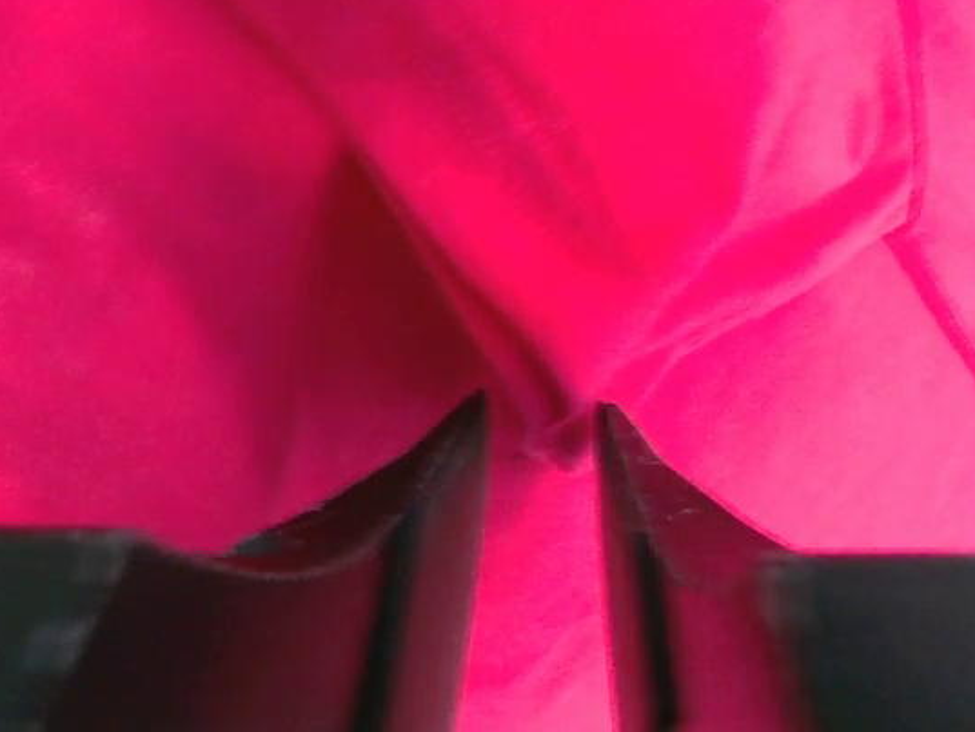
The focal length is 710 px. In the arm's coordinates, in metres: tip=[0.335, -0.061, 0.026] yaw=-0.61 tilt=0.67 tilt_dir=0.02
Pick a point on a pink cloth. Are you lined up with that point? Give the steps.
Pink cloth: at (776, 171)
Going straight down, the gripper lands at: (528, 400)
Offset right in the image ~ 0.061 m
Offset up in the image ~ 0.042 m
Image right, in the arm's axes = (cos(yaw), sin(yaw)) = (cos(-0.61), sin(-0.61)) = (0.820, -0.573)
Image up, in the arm's axes = (-sin(yaw), cos(yaw)) = (0.573, 0.820)
Move = offset right * image right + offset up * image up = 0.061 * (0.820, -0.573) + 0.042 * (0.573, 0.820) = (0.074, -0.001) m
Target = tip + move = (0.335, -0.061) + (0.074, -0.001) = (0.409, -0.062) m
Distance to move = sqrt(0.074**2 + (-0.001)**2) = 0.074 m
Lined up (within 0.02 m)? 0.074 >= 0.02, so no
